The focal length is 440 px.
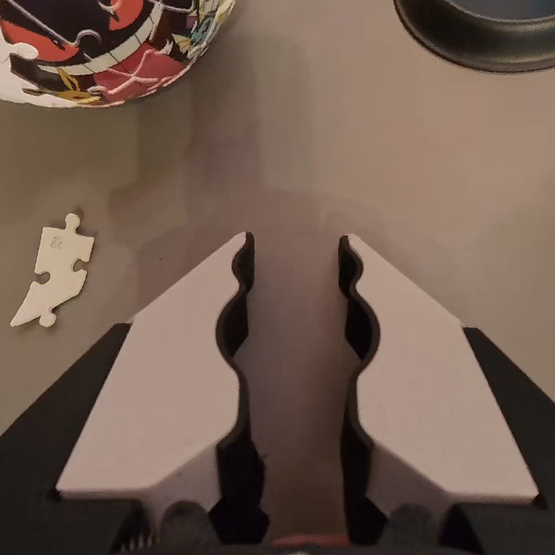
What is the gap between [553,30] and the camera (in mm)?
149

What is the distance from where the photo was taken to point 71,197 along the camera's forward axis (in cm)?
18.7

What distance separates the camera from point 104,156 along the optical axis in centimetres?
18.9

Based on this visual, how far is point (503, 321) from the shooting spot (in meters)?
0.136

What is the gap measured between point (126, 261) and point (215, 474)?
11.9cm

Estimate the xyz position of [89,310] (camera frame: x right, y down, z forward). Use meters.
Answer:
(-0.071, 0.013, 0.170)

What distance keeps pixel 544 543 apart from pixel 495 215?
0.372 ft

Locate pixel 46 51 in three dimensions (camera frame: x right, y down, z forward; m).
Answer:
(-0.063, -0.061, 0.123)

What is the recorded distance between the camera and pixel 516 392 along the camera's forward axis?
7.7 centimetres

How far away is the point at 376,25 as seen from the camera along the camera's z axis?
177mm

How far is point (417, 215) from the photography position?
152 millimetres

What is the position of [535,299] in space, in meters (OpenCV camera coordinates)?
(0.082, 0.007, 0.136)

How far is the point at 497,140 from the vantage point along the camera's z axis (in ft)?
0.501

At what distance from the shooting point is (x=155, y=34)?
0.132 meters
